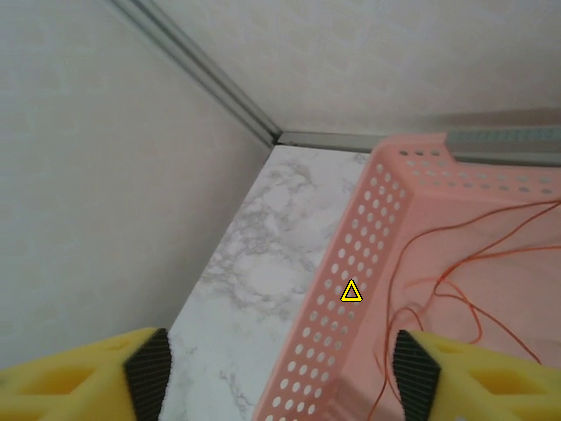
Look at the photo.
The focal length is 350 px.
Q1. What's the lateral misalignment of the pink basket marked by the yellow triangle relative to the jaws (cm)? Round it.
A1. right by 6 centimetres

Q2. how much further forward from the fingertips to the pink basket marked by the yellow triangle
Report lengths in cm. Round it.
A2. 19 centimetres

